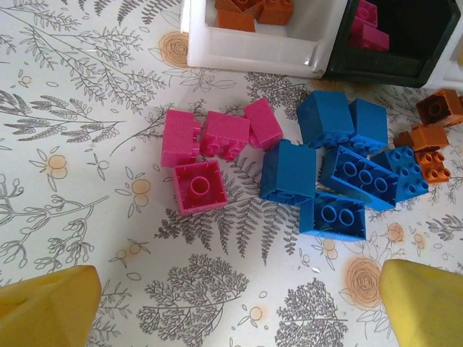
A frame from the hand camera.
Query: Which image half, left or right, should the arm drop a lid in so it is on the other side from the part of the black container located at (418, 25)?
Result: left
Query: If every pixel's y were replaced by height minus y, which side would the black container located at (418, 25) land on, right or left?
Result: right
